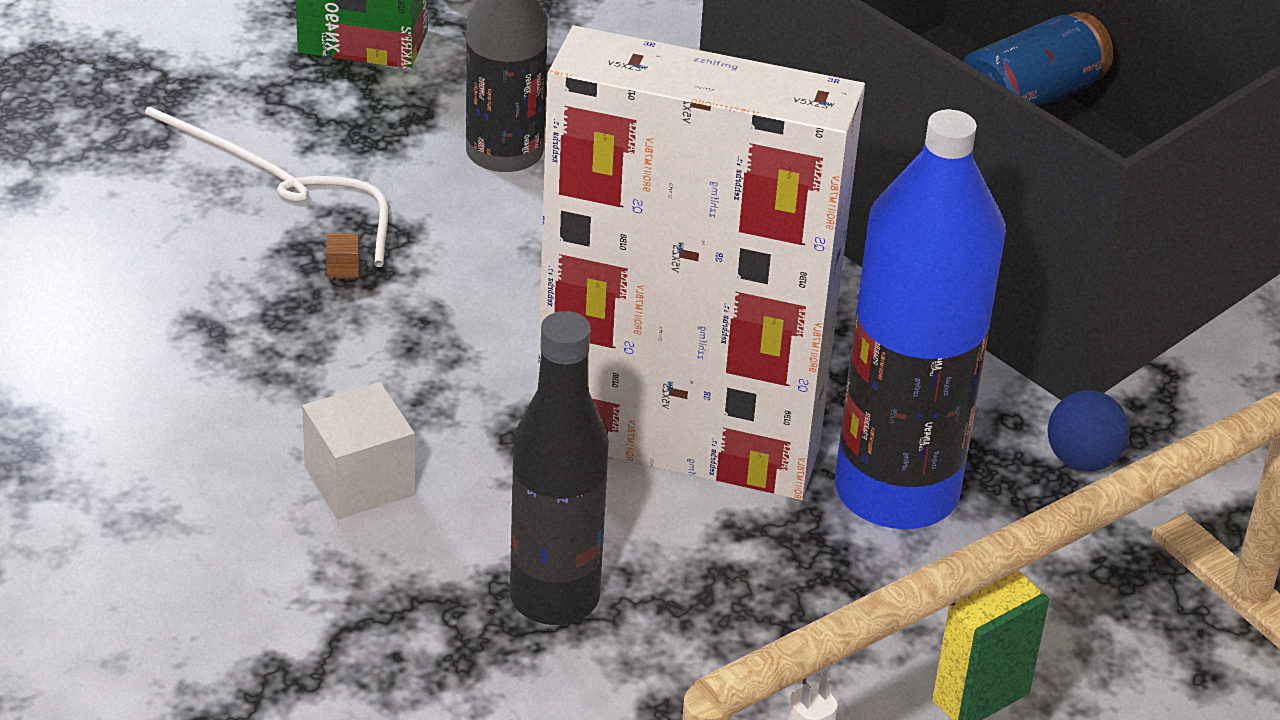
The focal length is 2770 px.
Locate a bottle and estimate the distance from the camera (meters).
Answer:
(920, 334), 1.780 meters

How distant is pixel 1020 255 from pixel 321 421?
0.509m

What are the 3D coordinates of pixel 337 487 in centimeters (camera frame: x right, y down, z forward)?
(-20.3, 8.5, 185.5)

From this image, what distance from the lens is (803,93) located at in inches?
68.19

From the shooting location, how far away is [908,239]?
68.64 inches

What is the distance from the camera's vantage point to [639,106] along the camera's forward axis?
5.687 feet

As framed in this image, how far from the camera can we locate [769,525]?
189.1 centimetres

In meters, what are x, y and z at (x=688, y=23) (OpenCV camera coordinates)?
(0.041, -0.285, 2.344)

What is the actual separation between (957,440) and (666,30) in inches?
24.12

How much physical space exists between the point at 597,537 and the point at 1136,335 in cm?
46.4

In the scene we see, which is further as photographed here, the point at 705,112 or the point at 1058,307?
the point at 1058,307

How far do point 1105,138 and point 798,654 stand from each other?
834 millimetres

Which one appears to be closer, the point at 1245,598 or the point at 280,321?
the point at 1245,598

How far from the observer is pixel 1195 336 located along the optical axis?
2065 millimetres

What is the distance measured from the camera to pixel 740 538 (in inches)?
74.01

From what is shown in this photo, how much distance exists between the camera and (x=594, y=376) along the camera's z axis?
1.889 meters

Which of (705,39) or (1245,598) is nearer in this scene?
(1245,598)

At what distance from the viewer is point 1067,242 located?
6.316 feet
